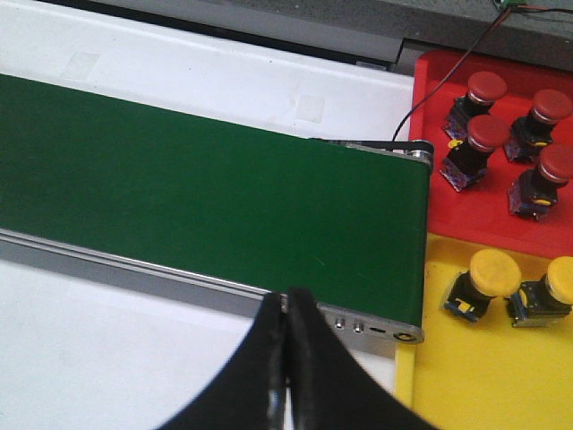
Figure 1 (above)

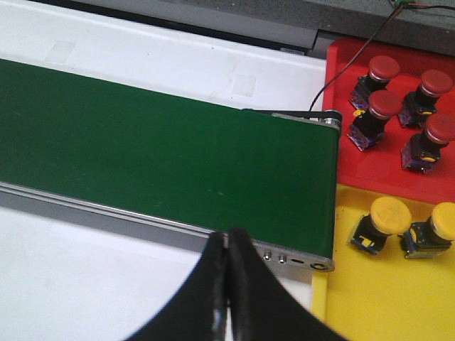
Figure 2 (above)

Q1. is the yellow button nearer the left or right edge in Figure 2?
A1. right

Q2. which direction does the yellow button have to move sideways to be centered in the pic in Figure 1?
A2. left

